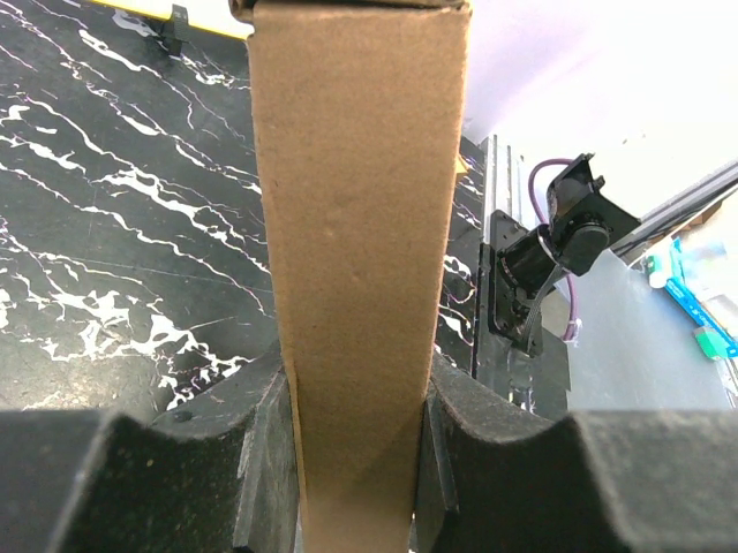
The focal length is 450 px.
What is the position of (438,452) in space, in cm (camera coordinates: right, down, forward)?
(1.4, 3.1, 8.1)

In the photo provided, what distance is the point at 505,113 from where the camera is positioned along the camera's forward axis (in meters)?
0.681

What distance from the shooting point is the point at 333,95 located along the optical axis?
6.7 centimetres

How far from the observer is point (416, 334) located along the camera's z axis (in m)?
0.090

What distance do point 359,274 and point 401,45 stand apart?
0.126 ft

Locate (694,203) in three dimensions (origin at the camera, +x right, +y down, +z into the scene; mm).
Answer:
(510, -116, 681)

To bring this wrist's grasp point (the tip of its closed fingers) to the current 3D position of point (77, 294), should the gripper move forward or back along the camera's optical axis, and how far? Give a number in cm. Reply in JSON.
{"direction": "forward", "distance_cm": 10.9}

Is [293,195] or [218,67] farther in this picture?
[218,67]

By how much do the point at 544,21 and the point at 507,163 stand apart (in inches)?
7.63

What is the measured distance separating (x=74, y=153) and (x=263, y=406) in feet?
0.997

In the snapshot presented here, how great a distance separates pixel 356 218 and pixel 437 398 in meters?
0.039

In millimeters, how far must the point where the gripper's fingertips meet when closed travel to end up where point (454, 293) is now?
317

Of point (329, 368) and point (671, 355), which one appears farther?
point (671, 355)

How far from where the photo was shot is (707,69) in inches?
23.15

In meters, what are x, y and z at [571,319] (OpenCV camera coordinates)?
(0.258, 0.049, 0.551)

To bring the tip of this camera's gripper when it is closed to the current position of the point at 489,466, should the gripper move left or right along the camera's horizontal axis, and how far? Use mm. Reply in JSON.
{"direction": "right", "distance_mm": 16}

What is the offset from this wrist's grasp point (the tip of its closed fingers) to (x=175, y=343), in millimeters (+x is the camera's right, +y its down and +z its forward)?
(-111, 20, 125)

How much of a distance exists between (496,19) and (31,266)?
59.9 cm

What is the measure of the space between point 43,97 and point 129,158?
7.0cm

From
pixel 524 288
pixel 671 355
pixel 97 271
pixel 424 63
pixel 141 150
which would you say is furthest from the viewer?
pixel 671 355

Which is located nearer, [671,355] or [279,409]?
[279,409]

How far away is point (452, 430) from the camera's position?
7.2 cm

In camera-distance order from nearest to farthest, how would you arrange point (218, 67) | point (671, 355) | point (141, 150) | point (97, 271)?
point (97, 271) → point (141, 150) → point (218, 67) → point (671, 355)

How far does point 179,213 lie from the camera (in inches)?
12.80

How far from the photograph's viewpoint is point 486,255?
519mm

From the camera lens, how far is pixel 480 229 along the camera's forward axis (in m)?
0.546

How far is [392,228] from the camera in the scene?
0.257 ft
